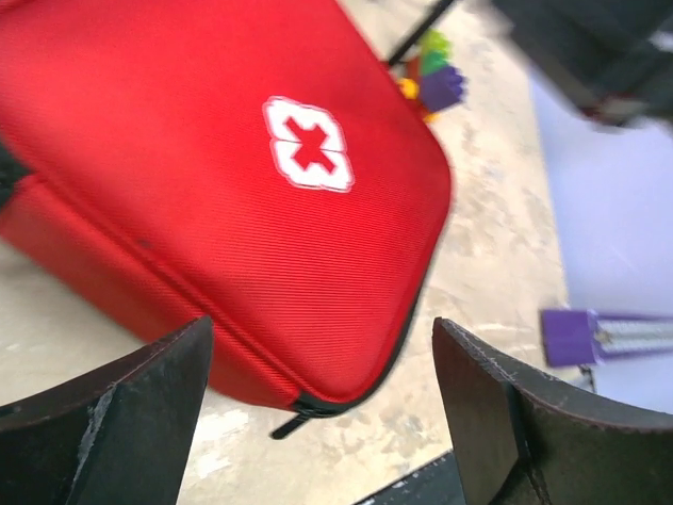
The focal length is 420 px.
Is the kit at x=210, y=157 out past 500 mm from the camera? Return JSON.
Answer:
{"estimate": false}
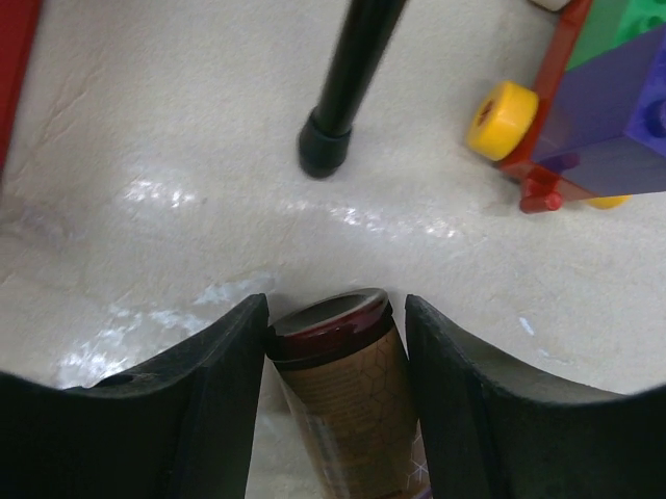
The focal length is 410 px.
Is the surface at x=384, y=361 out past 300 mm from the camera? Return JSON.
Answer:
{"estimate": false}
